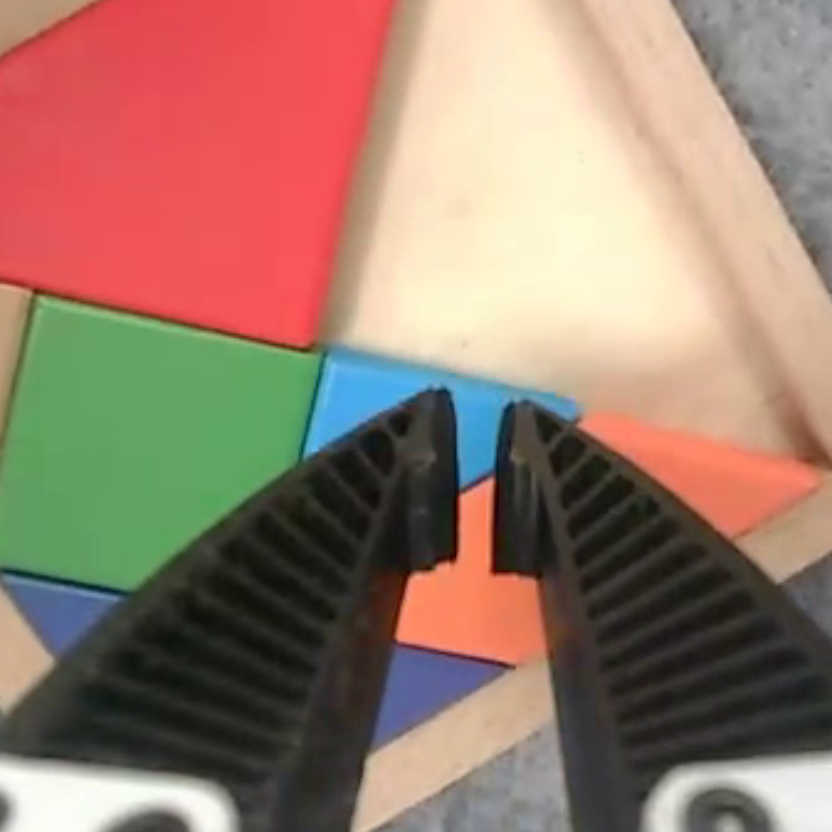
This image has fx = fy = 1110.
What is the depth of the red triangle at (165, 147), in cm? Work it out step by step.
Actual span ≈ 4.7 cm
Edges: (84, 8), (278, 341)
Apparent span = √((278 − 84)² + (341 − 8)²) = 385 px
Depth = focal length × actual span ÷ apparent span = 1110 × 4.7 ÷ 385 = 13.6 cm
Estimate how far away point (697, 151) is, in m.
0.148
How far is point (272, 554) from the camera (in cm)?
9.9
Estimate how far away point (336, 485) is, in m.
0.109
